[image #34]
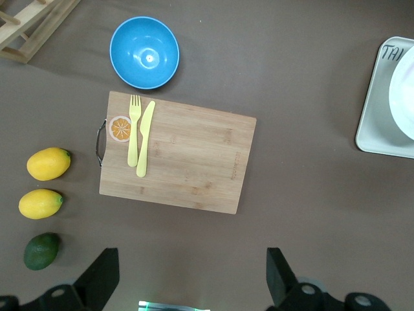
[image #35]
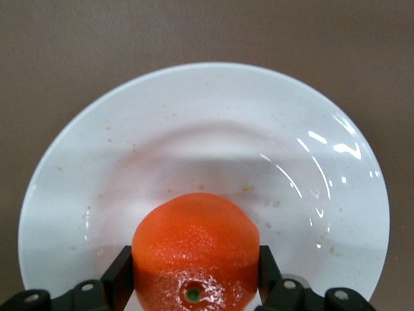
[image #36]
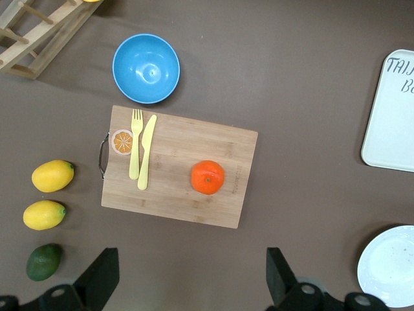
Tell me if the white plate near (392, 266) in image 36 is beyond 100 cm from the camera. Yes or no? No.
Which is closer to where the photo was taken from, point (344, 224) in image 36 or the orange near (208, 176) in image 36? Looks like the orange near (208, 176) in image 36.
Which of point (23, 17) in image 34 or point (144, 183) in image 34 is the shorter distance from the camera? Point (23, 17) in image 34, it seems.
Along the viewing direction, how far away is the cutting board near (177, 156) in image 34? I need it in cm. 58.1 cm, roughly.
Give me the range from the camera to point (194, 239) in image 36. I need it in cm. Depth: 62.2 cm.
